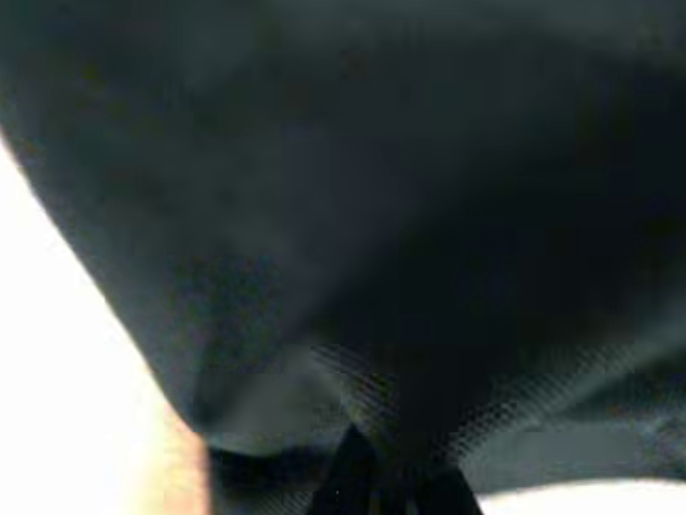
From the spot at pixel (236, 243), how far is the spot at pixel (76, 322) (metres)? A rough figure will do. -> It comes to 0.04 metres.
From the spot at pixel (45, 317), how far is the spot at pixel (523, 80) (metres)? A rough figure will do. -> It comes to 0.11 metres.
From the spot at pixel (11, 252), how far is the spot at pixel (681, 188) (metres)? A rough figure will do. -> It comes to 0.13 metres.
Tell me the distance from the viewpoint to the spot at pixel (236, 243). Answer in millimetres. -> It's roughly 120 millimetres from the lens.
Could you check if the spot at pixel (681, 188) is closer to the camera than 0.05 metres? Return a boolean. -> false
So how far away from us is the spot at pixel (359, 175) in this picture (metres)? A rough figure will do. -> It's 0.11 metres away.
